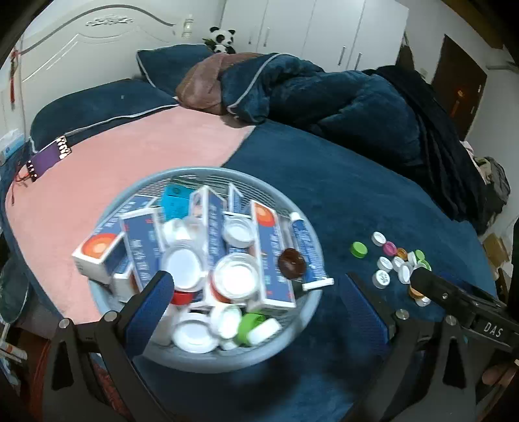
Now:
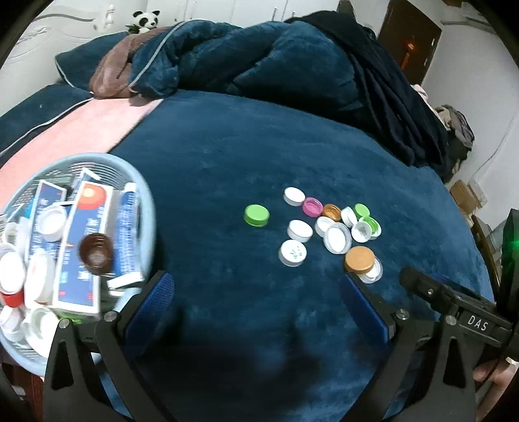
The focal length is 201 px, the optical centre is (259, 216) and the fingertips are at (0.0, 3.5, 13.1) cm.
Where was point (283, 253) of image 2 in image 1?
[377, 278]
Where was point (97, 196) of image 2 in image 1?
[268, 216]
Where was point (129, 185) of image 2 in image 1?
[296, 214]
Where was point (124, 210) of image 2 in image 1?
[305, 234]
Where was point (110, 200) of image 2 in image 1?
[278, 222]
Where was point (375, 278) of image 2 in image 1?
[426, 303]
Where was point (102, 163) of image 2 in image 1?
[250, 185]
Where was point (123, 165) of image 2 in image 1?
[276, 192]
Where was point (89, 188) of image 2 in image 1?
[259, 208]
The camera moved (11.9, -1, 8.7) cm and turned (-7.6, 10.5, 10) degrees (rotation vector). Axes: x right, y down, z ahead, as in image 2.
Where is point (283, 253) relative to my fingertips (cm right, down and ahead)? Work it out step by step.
Same point in image 1: (377, 278)
Lens distortion: too large to triangulate
Depth ≈ 21.9 cm
Right of the camera = (x - centre x) · depth / focal length = (283 - 259) · 21.9 / 201 = 2.6 cm
Down from the camera = (y - centre y) · depth / focal length = (253 - 216) · 21.9 / 201 = 4.0 cm
From the fingertips = (right, down, depth) - fingertips = (2.6, 4.0, 21.9) - (0.0, 3.5, 13.1) = (2.6, 0.5, 8.8) cm
Would closing now pinch that exact spot? no
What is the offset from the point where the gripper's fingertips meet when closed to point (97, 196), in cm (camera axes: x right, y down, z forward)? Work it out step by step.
Same point in image 1: (268, 216)
Lens distortion: too large to triangulate
Depth ≈ 14.3 cm
Right of the camera ≈ -15.3 cm
Down from the camera ≈ -1.9 cm
From the fingertips = (right, down, depth) - fingertips = (-15.3, -1.9, 14.3) - (0.0, 3.5, 13.1) = (-15.3, -5.4, 1.2) cm
Would closing now pinch that exact spot? no
